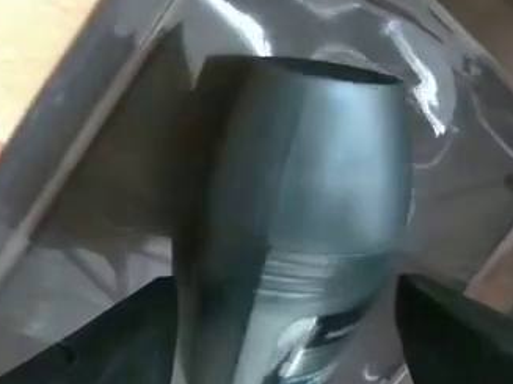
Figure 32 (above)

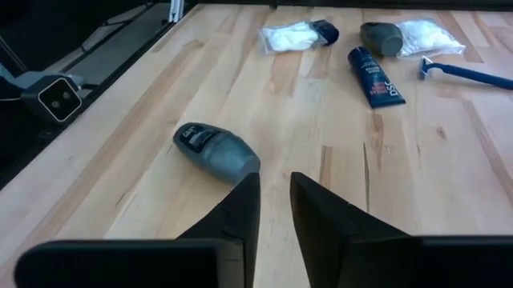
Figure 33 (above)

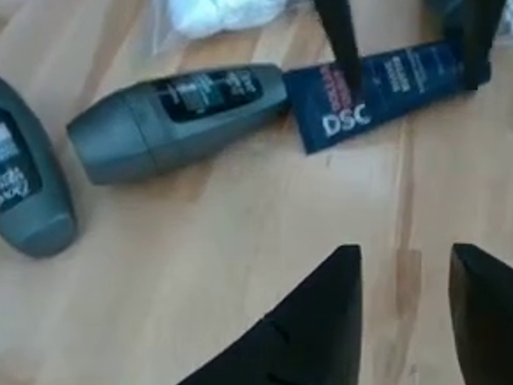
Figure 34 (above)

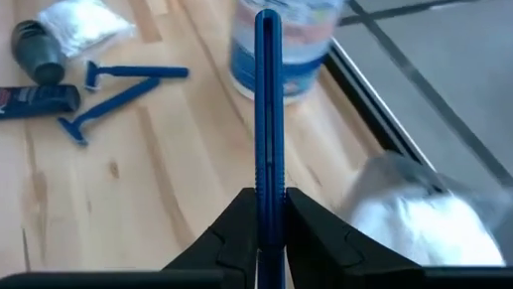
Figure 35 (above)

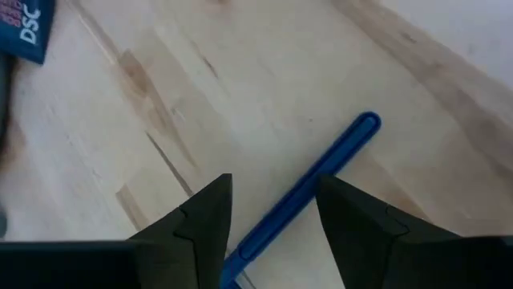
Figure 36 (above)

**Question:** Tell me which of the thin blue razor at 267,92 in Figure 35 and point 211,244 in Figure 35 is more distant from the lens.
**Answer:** The thin blue razor at 267,92 in Figure 35.

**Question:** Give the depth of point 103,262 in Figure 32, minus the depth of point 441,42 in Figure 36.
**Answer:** 27 millimeters.

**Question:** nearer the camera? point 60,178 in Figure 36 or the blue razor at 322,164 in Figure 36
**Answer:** The blue razor at 322,164 in Figure 36.

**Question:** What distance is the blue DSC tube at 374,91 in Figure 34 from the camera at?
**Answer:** 284 millimeters.

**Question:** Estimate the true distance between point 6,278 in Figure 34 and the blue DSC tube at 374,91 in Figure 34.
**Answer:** 196 millimeters.

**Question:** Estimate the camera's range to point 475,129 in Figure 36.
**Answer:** 101 millimeters.

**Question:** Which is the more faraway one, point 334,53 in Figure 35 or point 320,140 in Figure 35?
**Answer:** Point 334,53 in Figure 35.

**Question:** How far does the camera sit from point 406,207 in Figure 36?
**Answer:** 109 millimeters.

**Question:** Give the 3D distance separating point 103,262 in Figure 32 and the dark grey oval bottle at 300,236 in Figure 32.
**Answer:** 70 millimeters.

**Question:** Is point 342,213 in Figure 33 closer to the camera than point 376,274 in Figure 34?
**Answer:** Yes.

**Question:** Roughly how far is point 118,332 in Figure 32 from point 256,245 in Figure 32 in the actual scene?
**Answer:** 26 millimeters.

